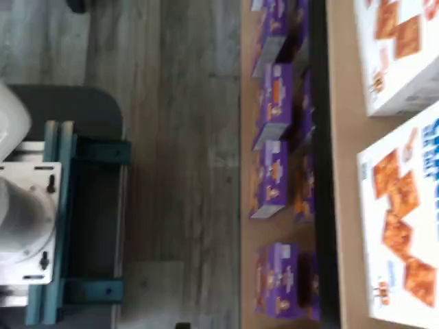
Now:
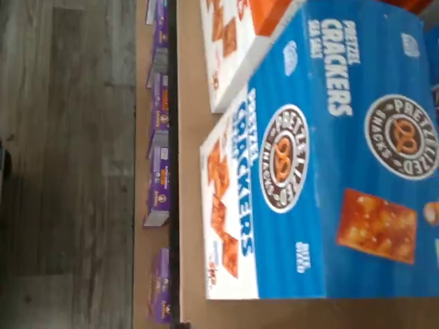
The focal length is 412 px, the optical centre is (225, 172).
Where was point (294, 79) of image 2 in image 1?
out of view
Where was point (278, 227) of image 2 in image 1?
out of view
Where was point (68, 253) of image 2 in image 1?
[179, 240]
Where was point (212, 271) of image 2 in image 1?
[383, 290]
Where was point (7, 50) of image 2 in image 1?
[121, 45]
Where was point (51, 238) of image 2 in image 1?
[164, 225]
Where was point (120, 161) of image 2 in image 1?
[224, 152]
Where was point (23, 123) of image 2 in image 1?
[137, 115]
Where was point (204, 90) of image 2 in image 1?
[359, 91]
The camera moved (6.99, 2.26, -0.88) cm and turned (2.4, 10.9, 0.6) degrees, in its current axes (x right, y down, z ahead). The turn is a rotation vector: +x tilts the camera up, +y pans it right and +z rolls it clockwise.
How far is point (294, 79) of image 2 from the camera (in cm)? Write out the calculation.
Match in image 1: out of view, so can't triangulate
Depth by eye ≈ 20.9 cm
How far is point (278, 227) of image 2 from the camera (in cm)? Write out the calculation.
Match in image 1: out of view, so can't triangulate
Depth by eye ≈ 21.3 cm
